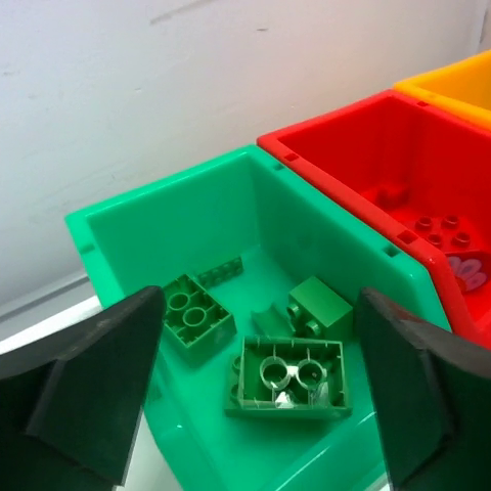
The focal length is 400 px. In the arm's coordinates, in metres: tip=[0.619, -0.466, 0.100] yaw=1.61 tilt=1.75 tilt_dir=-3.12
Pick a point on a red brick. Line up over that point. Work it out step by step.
Red brick: pixel (443, 230)
Going straight down, the gripper lands at: (272, 374)
Offset right in the picture ≈ 0.102 m
Offset up in the picture ≈ 0.085 m
Picture right, in the arm's axes = (cos(yaw), sin(yaw)) = (cos(1.61), sin(1.61)) = (-0.039, 0.999)
Picture up, in the arm's axes = (-sin(yaw), cos(yaw)) = (-0.999, -0.039)
Move = offset right × picture right + offset up × picture up = 0.102 × (-0.039, 0.999) + 0.085 × (-0.999, -0.039) = (-0.089, 0.099) m
Target = tip + move = (0.619, -0.466) + (-0.089, 0.099) = (0.530, -0.367) m
Distance to move = √((-0.089)² + 0.099²) = 0.133 m
Lined up to begin with (within 0.02 m)? 0.133 ≥ 0.02, so no
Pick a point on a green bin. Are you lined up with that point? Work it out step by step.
Green bin: pixel (189, 230)
Going straight down, the gripper lands at: (272, 374)
Offset right in the picture ≈ -0.050 m
Offset up in the picture ≈ 0.092 m
Picture right, in the arm's axes = (cos(yaw), sin(yaw)) = (cos(1.61), sin(1.61)) = (-0.039, 0.999)
Picture up, in the arm's axes = (-sin(yaw), cos(yaw)) = (-0.999, -0.039)
Move = offset right × picture right + offset up × picture up = -0.050 × (-0.039, 0.999) + 0.092 × (-0.999, -0.039) = (-0.090, -0.054) m
Target = tip + move = (0.619, -0.466) + (-0.090, -0.054) = (0.529, -0.520) m
Distance to move = √((-0.090)² + (-0.054)²) = 0.105 m
Lined up (within 0.02 m)? 0.105 ≥ 0.02, so no
